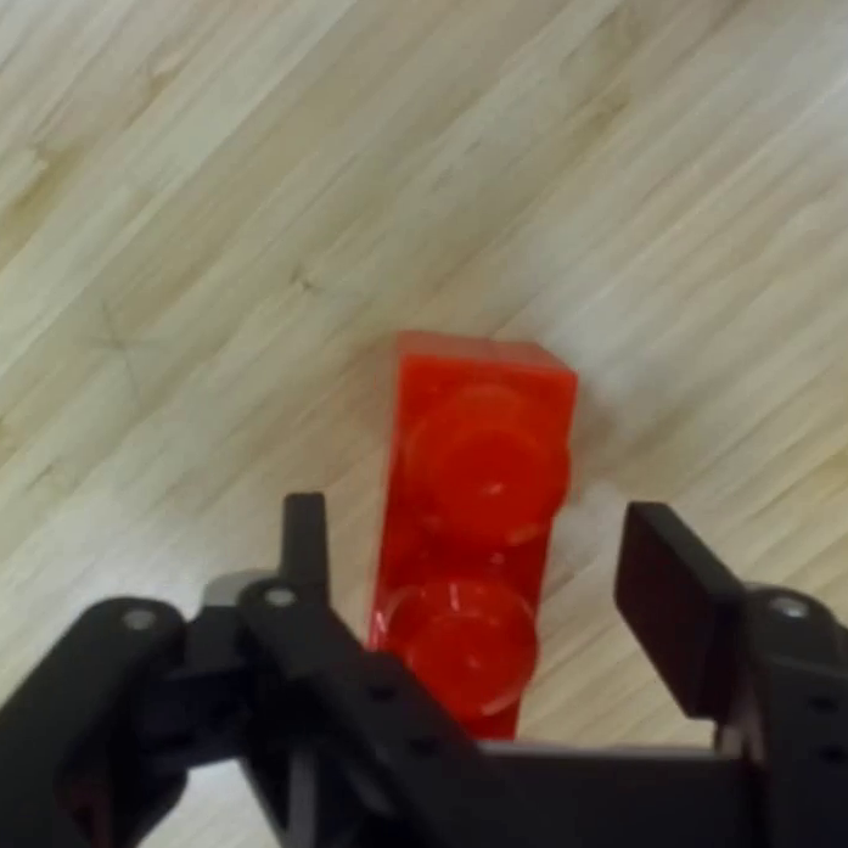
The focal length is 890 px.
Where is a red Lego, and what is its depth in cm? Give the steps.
Location: (484, 399)
Endpoints: (384, 528), (547, 544)
Size in the image = sqrt((547 - 384)**2 + (544 - 528)**2) = 164 px
Actual size ~ 3.0 cm
Distance from the camera = focal length * actual size / size in the image = 890 * 3.0 / 164 = 16.3 cm
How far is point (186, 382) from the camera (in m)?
0.192
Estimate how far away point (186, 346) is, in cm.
19.0
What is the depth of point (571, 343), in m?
0.185
